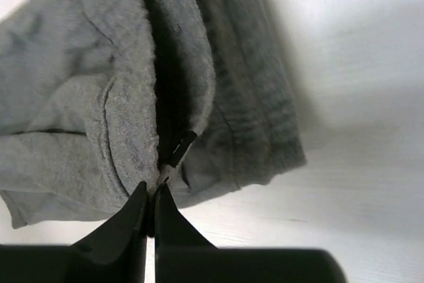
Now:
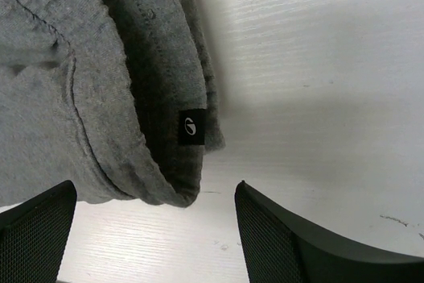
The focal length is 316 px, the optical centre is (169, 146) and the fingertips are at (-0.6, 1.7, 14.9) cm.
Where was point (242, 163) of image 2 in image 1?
[329, 190]
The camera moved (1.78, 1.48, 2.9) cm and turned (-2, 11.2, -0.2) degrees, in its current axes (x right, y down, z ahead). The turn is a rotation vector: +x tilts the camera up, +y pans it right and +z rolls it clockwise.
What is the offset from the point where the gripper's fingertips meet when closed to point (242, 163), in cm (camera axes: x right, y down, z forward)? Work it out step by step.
In image 1: (329, 190)
Lens distortion: too large to triangulate
Estimated depth ≈ 19.8 cm
Right of the camera = (x - centre x) * depth / focal length = (242 - 169) * 19.8 / 316 = 4.6 cm
Down from the camera = (y - centre y) * depth / focal length = (163 - 146) * 19.8 / 316 = 1.1 cm
From the fingertips = (right, down, depth) - fingertips = (4.6, 1.1, 19.8) - (-0.6, 1.7, 14.9) = (5.2, -0.6, 4.9) cm
Would closing now pinch that exact spot? no
